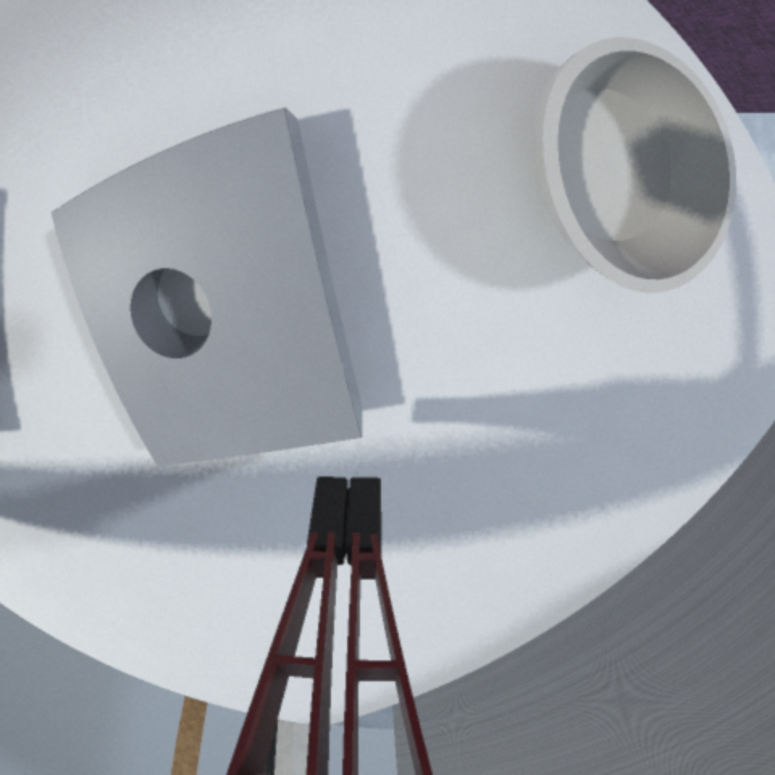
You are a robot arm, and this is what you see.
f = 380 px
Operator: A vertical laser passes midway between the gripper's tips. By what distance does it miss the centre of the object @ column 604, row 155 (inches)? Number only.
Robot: 5.7
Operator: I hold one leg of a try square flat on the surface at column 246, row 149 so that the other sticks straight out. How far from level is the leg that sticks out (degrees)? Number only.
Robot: 90
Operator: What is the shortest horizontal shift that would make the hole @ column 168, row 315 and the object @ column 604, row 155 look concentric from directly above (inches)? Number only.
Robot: 6.5
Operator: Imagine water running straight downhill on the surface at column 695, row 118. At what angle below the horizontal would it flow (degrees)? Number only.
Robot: 76
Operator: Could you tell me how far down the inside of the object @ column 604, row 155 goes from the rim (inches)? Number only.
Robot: 1.0
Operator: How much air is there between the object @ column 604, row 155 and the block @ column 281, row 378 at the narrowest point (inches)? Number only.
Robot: 2.6
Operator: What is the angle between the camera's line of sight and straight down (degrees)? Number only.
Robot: 30
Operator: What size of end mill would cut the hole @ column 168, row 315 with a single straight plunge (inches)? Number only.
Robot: 1.3
